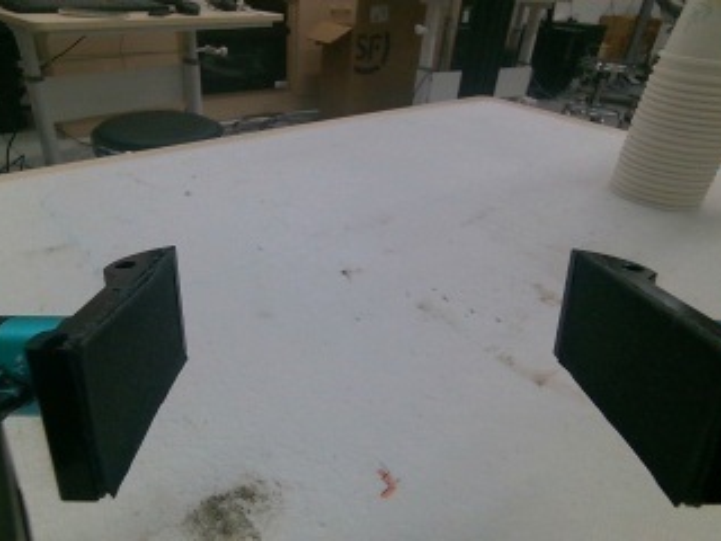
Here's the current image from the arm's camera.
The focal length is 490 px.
Does the spot at pixel (165, 197) fall at a range of less than 60 cm from the camera? Answer yes or no.
yes
Does the spot at pixel (357, 154) fall at a range of less than 29 cm from the camera? Answer yes or no.
no
Does the spot at pixel (242, 499) fall at a range of less than 10 cm from the camera? Answer yes or no.
no
Does the spot at pixel (379, 294) fall at a range of less than 70 cm from the camera? Answer yes or no.
yes
Does the spot at pixel (395, 32) fall at a range of less than 600 cm from the camera? Answer yes or no.
yes
